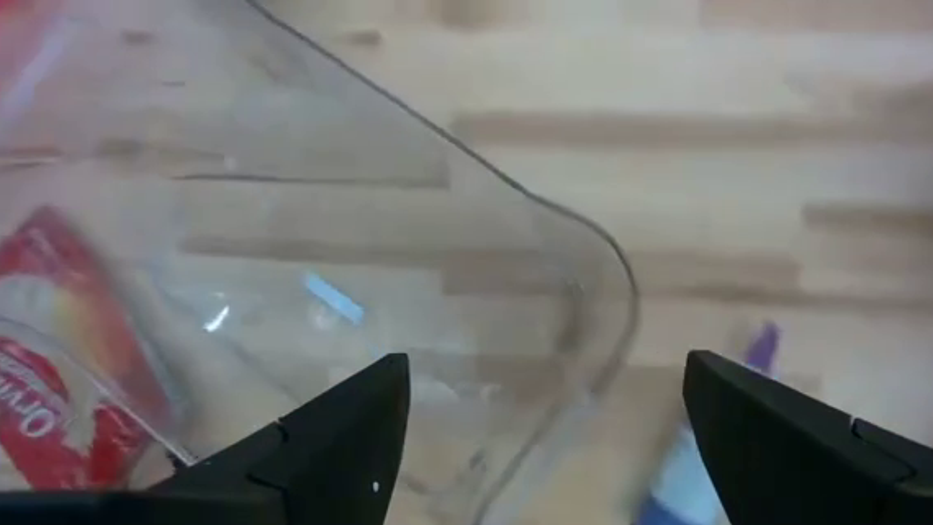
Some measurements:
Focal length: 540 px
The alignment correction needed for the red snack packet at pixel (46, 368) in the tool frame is 27.5 centimetres to the left and 9.0 centimetres down.
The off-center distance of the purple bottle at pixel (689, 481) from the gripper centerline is 8.0 centimetres to the right.
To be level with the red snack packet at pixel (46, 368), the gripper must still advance 17.0 centimetres.
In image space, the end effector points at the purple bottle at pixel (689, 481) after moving down.
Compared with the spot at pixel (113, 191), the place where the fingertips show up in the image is lower.
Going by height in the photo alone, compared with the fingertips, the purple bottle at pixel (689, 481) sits lower.
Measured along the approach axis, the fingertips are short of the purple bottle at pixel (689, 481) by 12.3 centimetres.
